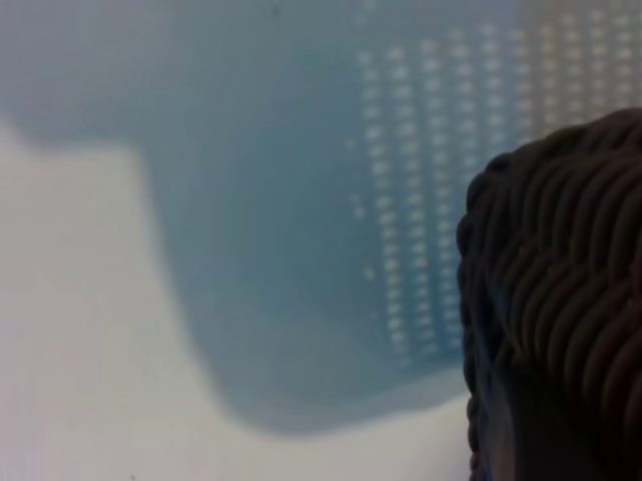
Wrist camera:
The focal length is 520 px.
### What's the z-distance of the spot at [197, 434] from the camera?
196 mm

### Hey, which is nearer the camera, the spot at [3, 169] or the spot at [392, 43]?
The spot at [3, 169]

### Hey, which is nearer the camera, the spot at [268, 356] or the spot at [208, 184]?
The spot at [208, 184]

